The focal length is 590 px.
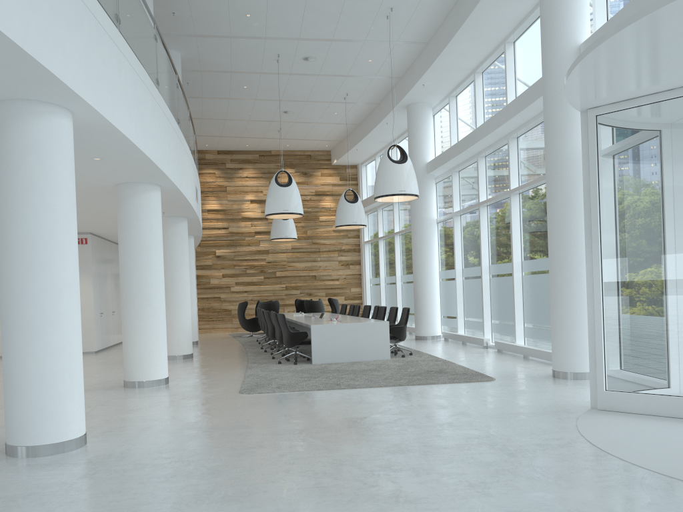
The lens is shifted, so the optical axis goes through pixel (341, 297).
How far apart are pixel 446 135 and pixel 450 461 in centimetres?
1227

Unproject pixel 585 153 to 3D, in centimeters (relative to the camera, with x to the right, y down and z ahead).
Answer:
(256, -151, 619)

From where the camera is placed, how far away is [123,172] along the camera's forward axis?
26.8 ft

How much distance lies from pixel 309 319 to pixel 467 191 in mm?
4865

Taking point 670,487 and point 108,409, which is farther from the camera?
point 108,409

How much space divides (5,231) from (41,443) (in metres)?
1.87

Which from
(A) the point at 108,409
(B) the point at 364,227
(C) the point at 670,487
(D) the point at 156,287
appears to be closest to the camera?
(C) the point at 670,487

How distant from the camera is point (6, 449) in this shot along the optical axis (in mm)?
5226

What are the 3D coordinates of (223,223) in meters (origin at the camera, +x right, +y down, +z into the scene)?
(-4.32, -2.69, 21.71)

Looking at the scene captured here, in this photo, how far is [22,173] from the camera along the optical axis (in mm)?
5104

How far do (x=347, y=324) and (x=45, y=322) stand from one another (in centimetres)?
649

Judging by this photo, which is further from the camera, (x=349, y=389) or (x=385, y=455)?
(x=349, y=389)

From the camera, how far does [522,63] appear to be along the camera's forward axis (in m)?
11.2

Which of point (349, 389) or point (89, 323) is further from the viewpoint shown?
point (89, 323)

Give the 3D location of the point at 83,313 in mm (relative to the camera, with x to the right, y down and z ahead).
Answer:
(-6572, 409, 15078)

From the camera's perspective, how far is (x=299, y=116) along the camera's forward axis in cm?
1792

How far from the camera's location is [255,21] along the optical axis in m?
11.6

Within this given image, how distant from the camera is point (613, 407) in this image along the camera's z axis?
604cm

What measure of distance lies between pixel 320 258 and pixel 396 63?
31.2ft

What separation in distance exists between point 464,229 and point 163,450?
1076cm

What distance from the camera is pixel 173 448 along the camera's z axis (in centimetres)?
526

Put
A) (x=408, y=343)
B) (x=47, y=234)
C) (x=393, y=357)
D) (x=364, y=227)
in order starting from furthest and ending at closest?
(x=364, y=227) > (x=408, y=343) > (x=393, y=357) > (x=47, y=234)

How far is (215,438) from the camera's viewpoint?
5.57m
